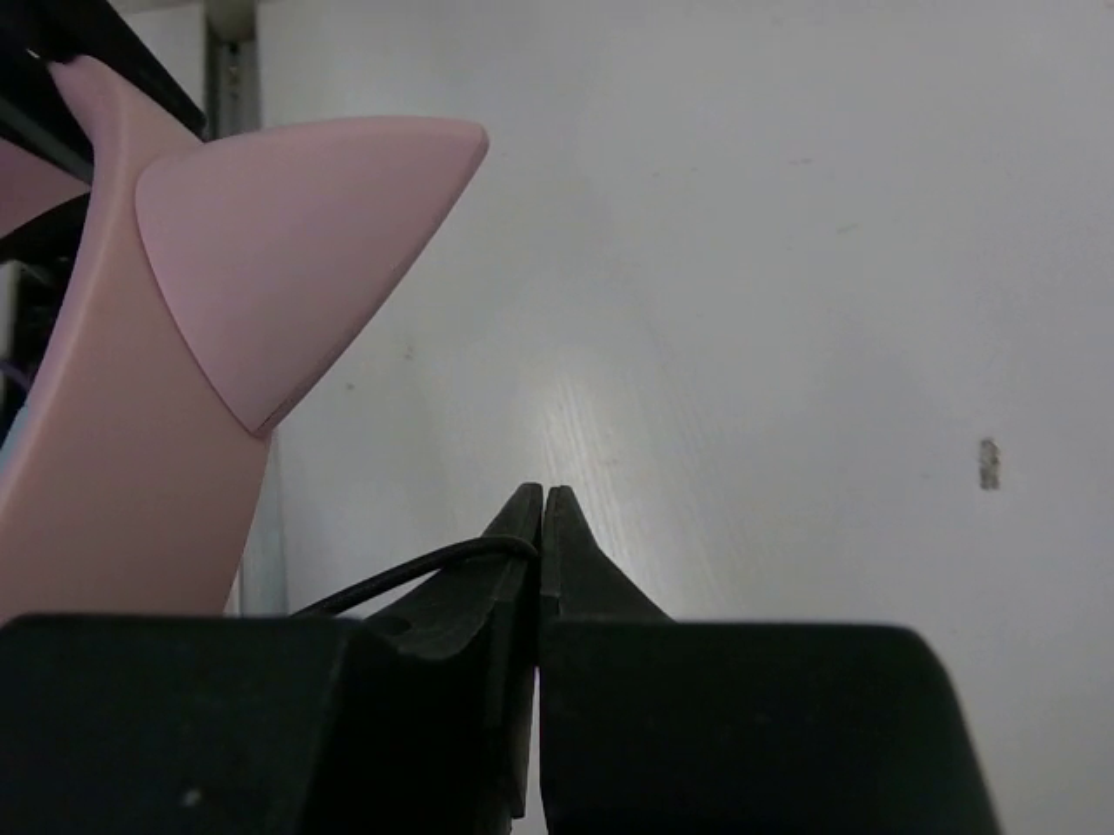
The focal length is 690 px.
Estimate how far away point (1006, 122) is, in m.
0.487
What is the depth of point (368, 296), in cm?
9.3
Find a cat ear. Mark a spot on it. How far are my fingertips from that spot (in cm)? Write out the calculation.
Where the fingertips would meet: at (545, 500), depth ~ 14.9 cm
Cat ear: at (281, 233), depth ~ 8.6 cm
Ahead = object depth - fingertip depth = 8.6 - 14.9 = -6.3 cm
Right of the fingertips ~ -3.1 cm
Down from the fingertips ~ -4.2 cm
Distance = sqrt(ahead**2 + right**2 + down**2) = sqrt((-6.3)**2 + (-3.1)**2 + (-4.2)**2) = 8.2 cm
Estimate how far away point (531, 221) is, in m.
0.461
